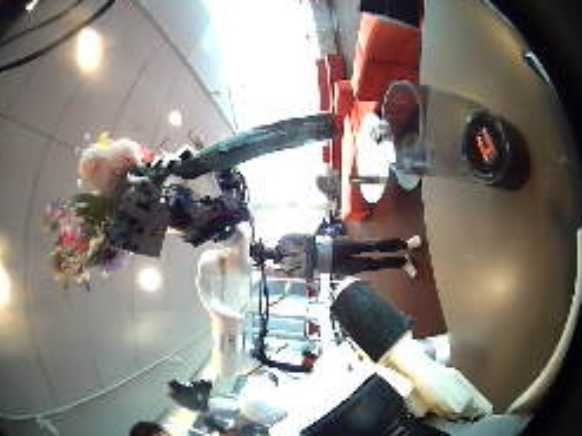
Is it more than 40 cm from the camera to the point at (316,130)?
No

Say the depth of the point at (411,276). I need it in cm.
165.1 cm

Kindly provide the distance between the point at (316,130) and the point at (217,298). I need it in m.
0.401 m

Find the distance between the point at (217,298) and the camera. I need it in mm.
380 mm

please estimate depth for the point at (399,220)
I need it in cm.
200.7 cm

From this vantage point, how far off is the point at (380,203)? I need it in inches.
101.7 in

